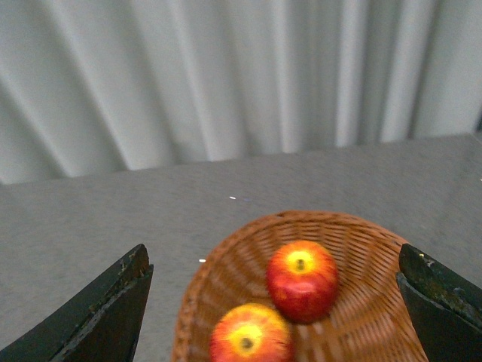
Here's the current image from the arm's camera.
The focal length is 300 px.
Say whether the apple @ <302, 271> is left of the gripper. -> no
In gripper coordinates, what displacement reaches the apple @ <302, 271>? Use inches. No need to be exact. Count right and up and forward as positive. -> (+2, -5, +5)
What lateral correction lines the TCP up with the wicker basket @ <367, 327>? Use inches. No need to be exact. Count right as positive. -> +4
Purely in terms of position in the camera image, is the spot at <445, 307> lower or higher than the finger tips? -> lower
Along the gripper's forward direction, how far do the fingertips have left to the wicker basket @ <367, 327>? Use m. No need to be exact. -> 0.10
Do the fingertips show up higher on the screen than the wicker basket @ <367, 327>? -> yes
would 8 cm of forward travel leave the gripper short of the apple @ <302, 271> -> yes
